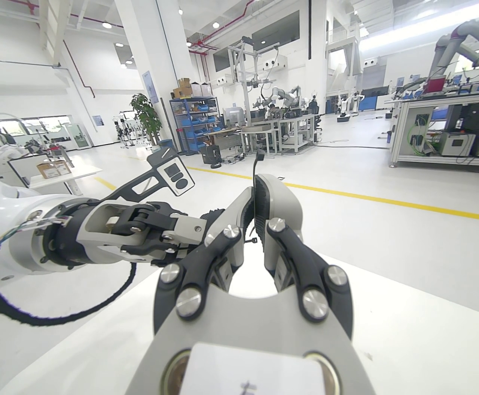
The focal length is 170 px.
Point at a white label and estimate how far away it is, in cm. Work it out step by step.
Location: (217, 369)
Opposite edges: (186, 369), (321, 369)
Size in the image = 321 − 186 = 135 px
Physical size ≈ 3.6 cm
Distance from the camera = focal length × physical size ÷ size in the image = 170 × 3.6 ÷ 135 = 4.5 cm
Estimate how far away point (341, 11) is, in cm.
522.0
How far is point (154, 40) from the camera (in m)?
4.198
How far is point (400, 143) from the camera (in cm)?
244.6
